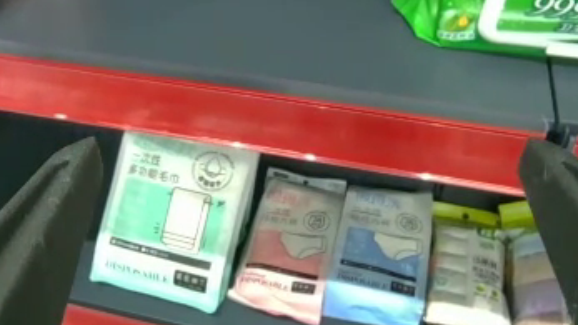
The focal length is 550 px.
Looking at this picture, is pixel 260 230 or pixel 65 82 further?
pixel 260 230

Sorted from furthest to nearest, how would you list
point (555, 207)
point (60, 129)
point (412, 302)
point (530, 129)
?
1. point (60, 129)
2. point (412, 302)
3. point (530, 129)
4. point (555, 207)

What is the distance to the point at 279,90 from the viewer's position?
350 mm

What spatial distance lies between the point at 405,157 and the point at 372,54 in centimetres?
7.5

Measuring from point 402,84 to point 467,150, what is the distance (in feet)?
0.185

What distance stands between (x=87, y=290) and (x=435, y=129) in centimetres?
54.4

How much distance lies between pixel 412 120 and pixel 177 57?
0.511 feet

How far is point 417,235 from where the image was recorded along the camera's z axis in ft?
2.388

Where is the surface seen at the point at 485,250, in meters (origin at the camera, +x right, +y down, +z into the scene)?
(0.248, 0.114, 0.725)

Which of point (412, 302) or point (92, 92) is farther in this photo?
point (412, 302)

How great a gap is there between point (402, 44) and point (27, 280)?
0.332 meters

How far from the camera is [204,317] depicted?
2.255ft

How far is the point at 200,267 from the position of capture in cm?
69.0

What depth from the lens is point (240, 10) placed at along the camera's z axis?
0.408m

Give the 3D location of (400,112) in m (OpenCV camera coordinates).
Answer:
(0.065, -0.030, 0.340)

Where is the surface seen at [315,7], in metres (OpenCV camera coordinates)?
(0.017, -0.113, 0.411)

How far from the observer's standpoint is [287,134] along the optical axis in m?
0.355

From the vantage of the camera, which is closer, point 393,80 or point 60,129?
point 393,80

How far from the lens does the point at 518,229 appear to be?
2.437ft

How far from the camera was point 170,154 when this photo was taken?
70.9 centimetres

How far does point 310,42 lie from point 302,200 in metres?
0.407

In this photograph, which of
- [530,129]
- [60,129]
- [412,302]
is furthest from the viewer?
[60,129]

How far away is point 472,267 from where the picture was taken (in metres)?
0.704
